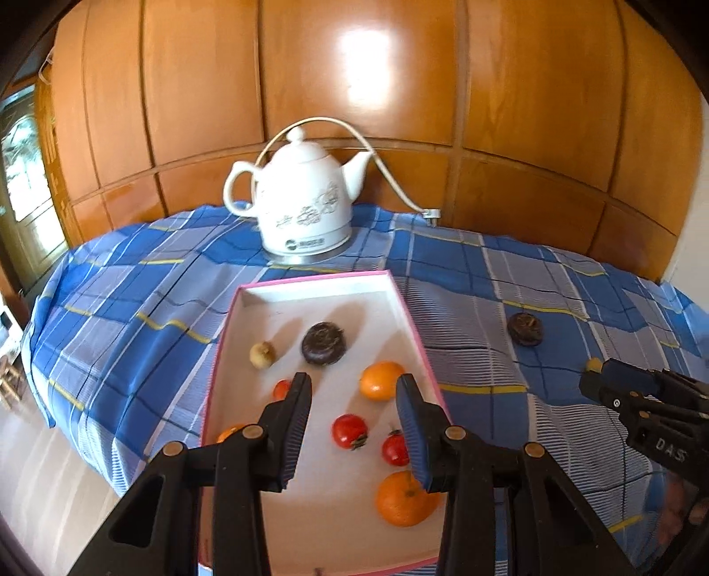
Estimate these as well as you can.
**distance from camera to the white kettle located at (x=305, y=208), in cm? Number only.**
35.0

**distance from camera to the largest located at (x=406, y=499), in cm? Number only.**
13.5

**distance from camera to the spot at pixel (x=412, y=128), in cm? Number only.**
41.6

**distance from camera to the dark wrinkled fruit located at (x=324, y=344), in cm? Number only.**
25.0

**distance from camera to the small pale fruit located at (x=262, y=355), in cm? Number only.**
24.3

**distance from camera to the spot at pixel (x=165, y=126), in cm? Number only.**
45.4

